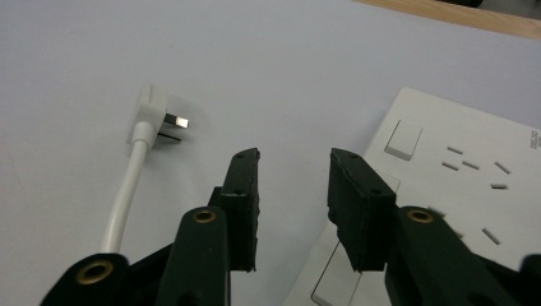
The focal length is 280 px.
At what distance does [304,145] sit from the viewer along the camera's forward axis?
7.42 inches

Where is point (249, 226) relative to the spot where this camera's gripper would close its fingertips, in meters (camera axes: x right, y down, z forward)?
(-0.014, 0.013, -0.039)

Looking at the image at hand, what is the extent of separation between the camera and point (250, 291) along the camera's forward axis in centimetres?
13.4

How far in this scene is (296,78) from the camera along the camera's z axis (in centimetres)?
23.4

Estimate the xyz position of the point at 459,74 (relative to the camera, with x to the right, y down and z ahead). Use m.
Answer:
(0.160, -0.066, 0.231)

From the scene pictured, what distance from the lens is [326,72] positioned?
23.8 centimetres

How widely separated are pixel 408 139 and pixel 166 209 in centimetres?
14.5

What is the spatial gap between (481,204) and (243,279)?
0.12 m

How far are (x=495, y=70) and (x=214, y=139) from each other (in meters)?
0.24

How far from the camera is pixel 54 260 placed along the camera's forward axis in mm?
146

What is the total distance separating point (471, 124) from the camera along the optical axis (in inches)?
6.48

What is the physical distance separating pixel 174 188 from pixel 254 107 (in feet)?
0.28

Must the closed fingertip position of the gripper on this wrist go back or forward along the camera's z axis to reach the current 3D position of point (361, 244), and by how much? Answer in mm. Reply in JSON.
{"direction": "back", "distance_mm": 39}

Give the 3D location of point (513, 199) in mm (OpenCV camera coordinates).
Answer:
(118, 23, 134)

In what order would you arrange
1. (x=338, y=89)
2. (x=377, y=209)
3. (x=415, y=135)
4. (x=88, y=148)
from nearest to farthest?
(x=377, y=209) < (x=415, y=135) < (x=88, y=148) < (x=338, y=89)

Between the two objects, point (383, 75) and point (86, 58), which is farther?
point (86, 58)

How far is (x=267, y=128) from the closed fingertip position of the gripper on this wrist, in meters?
0.09

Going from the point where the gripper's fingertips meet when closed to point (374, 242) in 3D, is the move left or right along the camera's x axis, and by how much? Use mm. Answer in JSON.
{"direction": "right", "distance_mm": 19}

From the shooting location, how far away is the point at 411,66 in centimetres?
23.9

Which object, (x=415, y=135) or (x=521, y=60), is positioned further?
(x=521, y=60)

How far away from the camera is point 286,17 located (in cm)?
30.0

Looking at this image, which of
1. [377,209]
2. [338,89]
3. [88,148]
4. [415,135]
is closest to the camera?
[377,209]

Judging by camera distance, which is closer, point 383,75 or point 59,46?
point 383,75

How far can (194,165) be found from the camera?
18.2cm

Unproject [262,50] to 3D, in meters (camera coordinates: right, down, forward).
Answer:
(-0.007, -0.097, 0.261)

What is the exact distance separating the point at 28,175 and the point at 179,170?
100mm

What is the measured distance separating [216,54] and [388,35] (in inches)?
6.65
